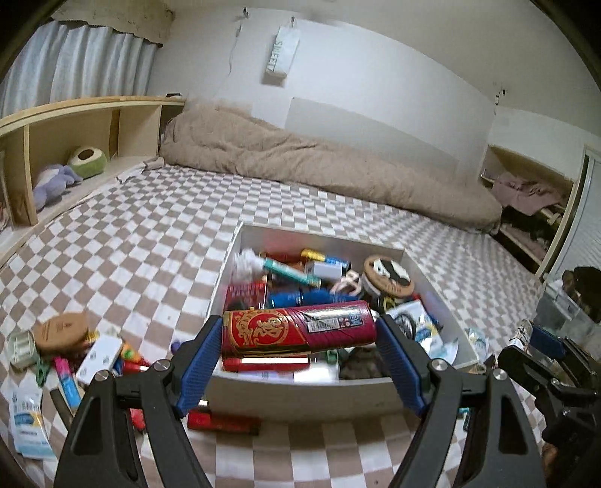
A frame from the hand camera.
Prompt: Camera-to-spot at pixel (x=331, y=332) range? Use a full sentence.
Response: Seen from the camera, the spot at pixel (x=331, y=332) lies at a depth of 10.8cm.

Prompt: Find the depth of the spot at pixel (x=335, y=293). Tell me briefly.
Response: The camera depth at the spot at pixel (x=335, y=293) is 31.3cm.

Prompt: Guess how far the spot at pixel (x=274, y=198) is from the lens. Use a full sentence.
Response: Relative to the camera, the spot at pixel (x=274, y=198) sits at a depth of 77.3cm.

